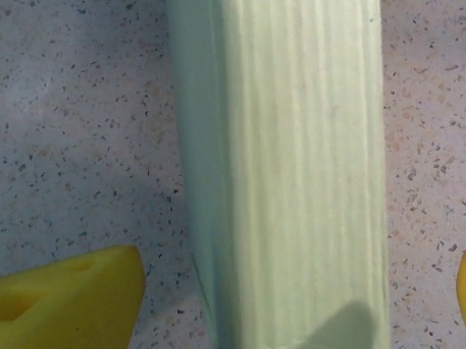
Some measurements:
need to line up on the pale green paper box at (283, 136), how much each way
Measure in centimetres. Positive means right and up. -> [-0.3, 3.8]
